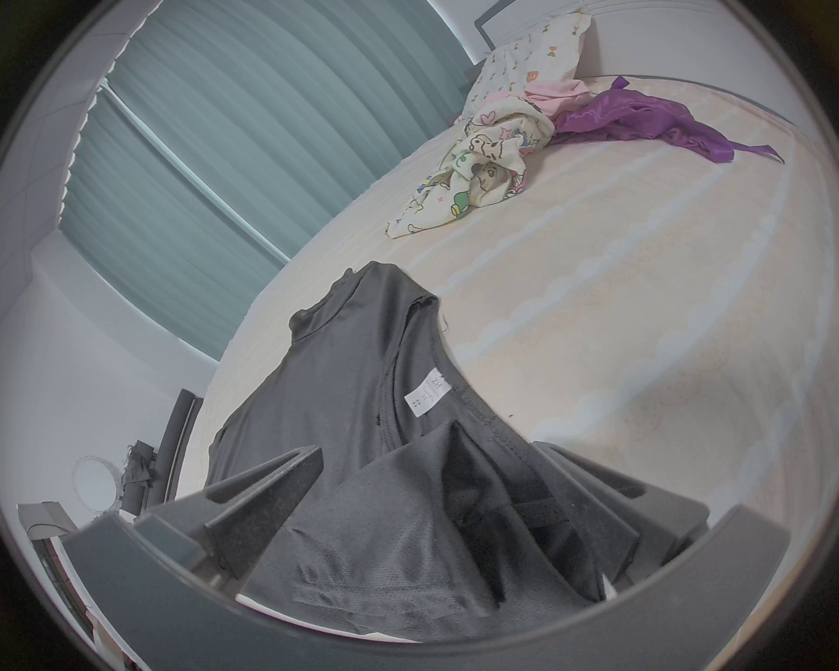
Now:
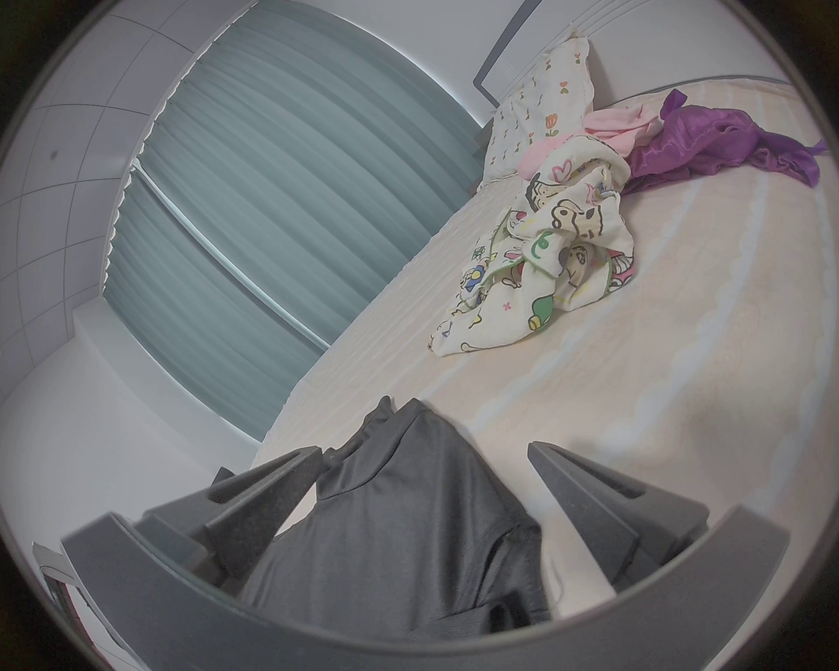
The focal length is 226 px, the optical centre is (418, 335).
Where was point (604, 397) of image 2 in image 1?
[483, 243]
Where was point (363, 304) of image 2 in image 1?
[327, 220]
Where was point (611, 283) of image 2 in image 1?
[509, 192]
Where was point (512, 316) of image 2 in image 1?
[442, 206]
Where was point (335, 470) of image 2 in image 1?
[307, 320]
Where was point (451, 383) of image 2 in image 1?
[398, 251]
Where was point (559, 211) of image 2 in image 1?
[474, 140]
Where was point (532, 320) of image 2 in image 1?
[454, 207]
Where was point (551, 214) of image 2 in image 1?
[470, 142]
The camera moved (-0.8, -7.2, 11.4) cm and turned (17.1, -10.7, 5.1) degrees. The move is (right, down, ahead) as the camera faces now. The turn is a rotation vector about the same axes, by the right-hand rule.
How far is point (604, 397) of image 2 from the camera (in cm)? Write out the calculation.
Same point in image 1: (483, 243)
Lens distortion: too large to triangulate
Estimated depth ≈ 10.7 cm
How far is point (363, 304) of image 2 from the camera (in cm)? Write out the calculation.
Same point in image 1: (327, 220)
Lens distortion: too large to triangulate
Estimated depth ≈ 151.1 cm
